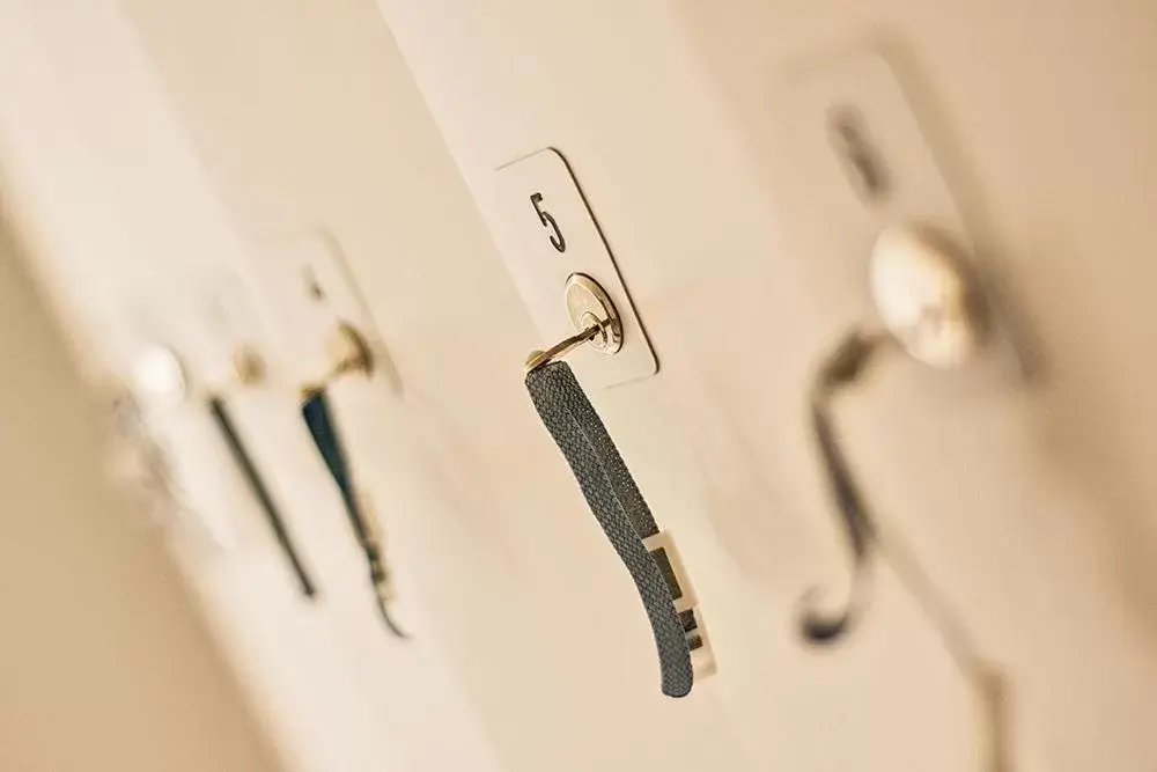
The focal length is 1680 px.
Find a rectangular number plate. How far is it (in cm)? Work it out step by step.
Position in the image: (560, 255)
Edges: (518, 160), (620, 382)
Size in the image = √((620 - 518)² + (382 - 160)²) = 244 px
True size ≈ 6.3 cm
Depth = focal length · true size / size in the image = 1680 · 6.3 / 244 = 43.4 cm
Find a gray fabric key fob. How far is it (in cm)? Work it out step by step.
Position in the image: (621, 519)
Edges: (547, 366), (693, 681)
Size in the image = √((693 - 547)² + (681 - 366)²) = 347 px
True size ≈ 9.0 cm
Depth = focal length · true size / size in the image = 1680 · 9.0 / 347 = 43.6 cm
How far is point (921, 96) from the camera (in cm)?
32.1
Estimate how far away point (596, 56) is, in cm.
38.6
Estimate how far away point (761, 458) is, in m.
0.406
